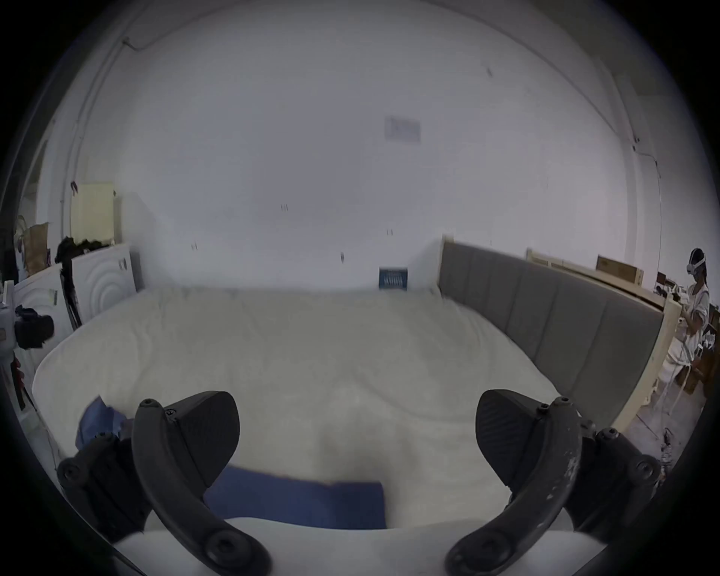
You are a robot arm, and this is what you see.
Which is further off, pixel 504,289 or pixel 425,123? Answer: Pixel 425,123
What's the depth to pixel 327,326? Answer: 76.3 centimetres
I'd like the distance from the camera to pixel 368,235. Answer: 119.5 centimetres
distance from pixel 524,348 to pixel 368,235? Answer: 95.9 centimetres
